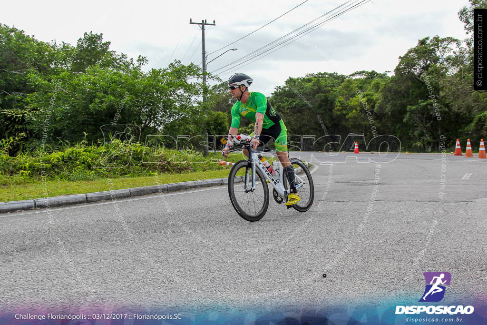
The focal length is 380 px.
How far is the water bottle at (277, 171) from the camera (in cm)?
578.9
